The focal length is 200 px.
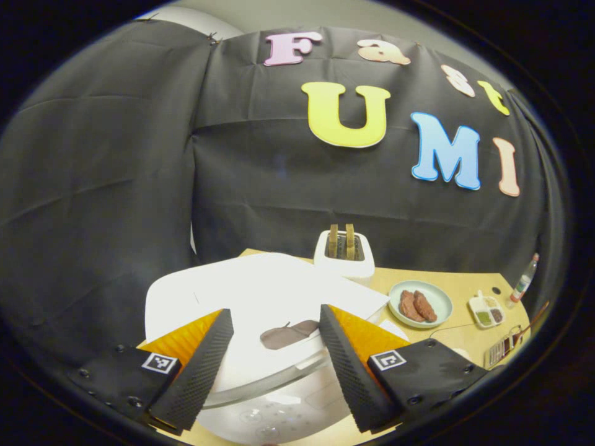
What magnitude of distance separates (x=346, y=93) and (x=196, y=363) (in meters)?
0.882

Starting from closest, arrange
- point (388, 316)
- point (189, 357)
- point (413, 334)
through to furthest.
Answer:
point (189, 357)
point (413, 334)
point (388, 316)

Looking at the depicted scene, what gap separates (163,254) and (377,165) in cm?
100.8

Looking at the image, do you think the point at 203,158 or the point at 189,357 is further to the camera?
the point at 203,158

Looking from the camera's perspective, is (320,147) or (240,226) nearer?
(320,147)

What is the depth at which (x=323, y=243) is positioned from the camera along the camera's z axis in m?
0.483

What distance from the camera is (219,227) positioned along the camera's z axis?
2.946 ft

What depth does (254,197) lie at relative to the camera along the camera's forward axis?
810 millimetres

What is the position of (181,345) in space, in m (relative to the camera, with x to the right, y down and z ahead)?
(-0.059, 0.076, 0.073)

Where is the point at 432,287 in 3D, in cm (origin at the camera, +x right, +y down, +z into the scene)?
(43.4, 22.2, 48.4)

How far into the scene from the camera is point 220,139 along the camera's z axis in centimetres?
77.8

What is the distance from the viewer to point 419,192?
638mm

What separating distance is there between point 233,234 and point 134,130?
2.305 ft

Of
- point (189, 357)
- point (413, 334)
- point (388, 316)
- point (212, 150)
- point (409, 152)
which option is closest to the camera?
point (189, 357)

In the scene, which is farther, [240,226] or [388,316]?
[240,226]

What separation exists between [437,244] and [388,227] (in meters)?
0.243

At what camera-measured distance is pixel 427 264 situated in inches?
27.02

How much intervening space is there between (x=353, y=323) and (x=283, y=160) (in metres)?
0.722

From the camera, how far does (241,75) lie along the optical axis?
662mm

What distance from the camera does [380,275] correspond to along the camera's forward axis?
0.652m

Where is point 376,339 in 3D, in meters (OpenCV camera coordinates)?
(0.048, 0.075, 0.089)

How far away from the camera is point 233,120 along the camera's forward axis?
738mm

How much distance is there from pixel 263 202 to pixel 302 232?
0.693 ft
